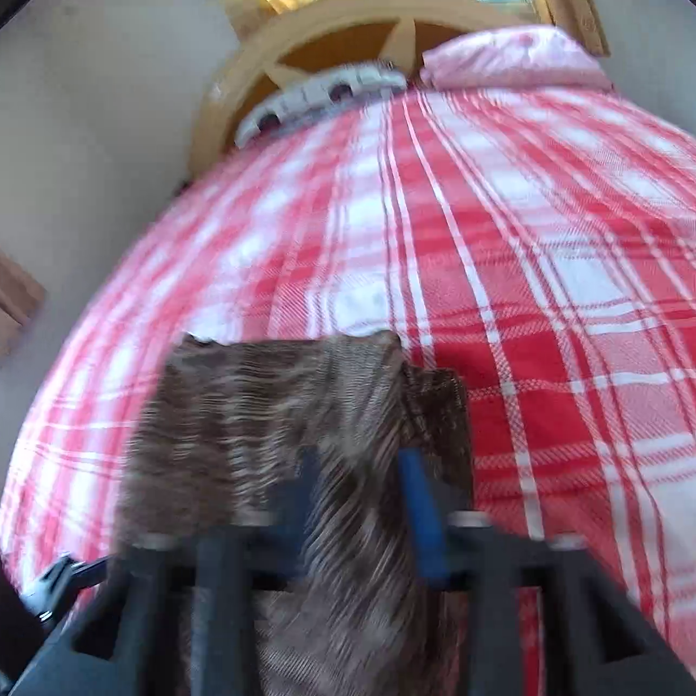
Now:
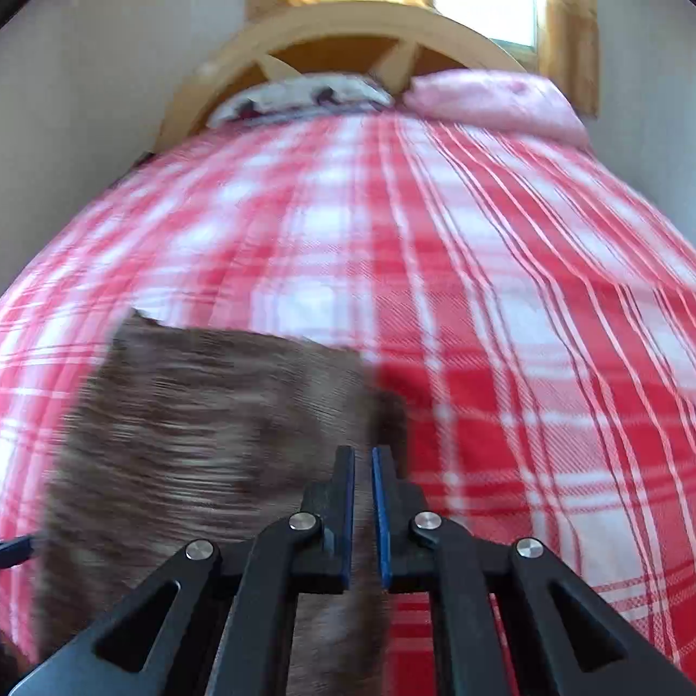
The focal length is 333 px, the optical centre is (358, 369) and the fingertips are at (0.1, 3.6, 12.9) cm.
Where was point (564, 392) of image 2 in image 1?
[633, 348]
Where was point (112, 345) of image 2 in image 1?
[166, 371]
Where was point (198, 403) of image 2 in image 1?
[245, 415]
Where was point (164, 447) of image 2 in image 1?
[218, 461]
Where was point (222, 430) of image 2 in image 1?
[269, 438]
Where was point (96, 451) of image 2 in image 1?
[156, 471]
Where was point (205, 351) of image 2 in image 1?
[247, 364]
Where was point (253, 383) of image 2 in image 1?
[293, 389]
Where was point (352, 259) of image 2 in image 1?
[399, 243]
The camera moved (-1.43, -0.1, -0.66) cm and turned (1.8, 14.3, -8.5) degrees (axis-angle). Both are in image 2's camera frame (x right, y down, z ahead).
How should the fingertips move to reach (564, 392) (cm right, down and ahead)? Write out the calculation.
Match in image 1: (633, 348)
Lens distortion: too large to triangulate
Depth ≈ 19.1 cm
Right of the camera ≈ 13.7 cm
Down from the camera ≈ 1.5 cm
Offset = (right, down, depth) − fingertips = (13.7, 1.5, 19.1) − (0.1, 3.6, 12.9) = (13.6, -2.1, 6.2) cm
Between the fingers? no
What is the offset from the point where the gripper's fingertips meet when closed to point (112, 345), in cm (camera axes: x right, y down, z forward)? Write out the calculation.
Match in image 1: (166, 371)
Lens distortion: too large to triangulate
Depth ≈ 18.8 cm
Right of the camera ≈ -17.4 cm
Down from the camera ≈ -1.8 cm
Offset = (right, down, depth) − fingertips = (-17.4, -1.8, 18.8) − (0.1, 3.6, 12.9) = (-17.5, -5.4, 5.9) cm
Between the fingers? no
